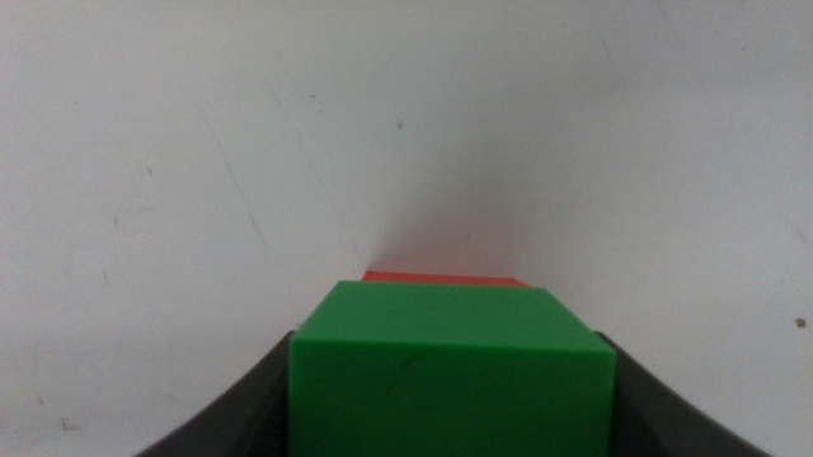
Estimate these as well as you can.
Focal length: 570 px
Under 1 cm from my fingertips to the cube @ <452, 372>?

no

